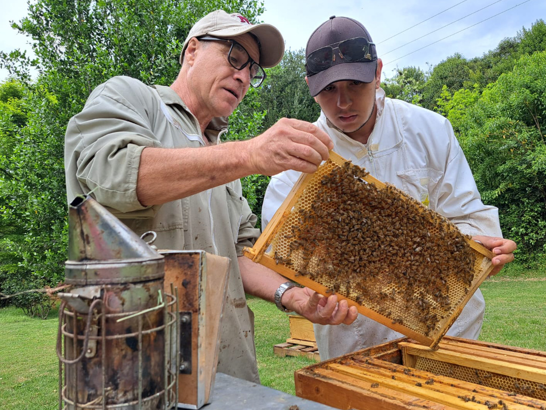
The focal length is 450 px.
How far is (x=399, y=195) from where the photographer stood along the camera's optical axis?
2366 millimetres

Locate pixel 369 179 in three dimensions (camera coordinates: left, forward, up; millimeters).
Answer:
(-497, 2307, 128)

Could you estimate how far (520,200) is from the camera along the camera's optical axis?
786 inches

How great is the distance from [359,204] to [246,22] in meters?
1.40

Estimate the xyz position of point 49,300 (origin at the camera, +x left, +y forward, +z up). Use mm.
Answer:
(9944, 20096, -4259)

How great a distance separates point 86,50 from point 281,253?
10.9m

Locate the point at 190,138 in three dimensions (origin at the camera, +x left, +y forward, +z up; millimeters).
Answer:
(468, 2573, 377)

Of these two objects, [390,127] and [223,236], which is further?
[390,127]

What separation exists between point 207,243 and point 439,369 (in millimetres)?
1424

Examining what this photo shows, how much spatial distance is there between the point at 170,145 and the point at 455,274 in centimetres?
171

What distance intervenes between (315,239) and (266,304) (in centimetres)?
1542

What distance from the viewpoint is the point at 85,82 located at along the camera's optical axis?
34.7 ft

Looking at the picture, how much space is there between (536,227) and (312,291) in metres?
19.8

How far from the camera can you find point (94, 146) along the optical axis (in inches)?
76.0

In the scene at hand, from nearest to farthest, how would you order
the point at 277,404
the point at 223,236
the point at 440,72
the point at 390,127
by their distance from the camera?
the point at 277,404, the point at 223,236, the point at 390,127, the point at 440,72

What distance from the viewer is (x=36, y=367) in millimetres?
9211

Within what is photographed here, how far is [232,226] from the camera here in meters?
2.78

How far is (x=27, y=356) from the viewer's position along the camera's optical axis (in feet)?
33.7

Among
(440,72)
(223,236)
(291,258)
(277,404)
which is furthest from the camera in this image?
(440,72)

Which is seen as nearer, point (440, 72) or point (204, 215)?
point (204, 215)

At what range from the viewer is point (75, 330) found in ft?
4.11

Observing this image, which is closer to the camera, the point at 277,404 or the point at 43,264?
the point at 277,404

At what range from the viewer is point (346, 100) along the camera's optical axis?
301cm
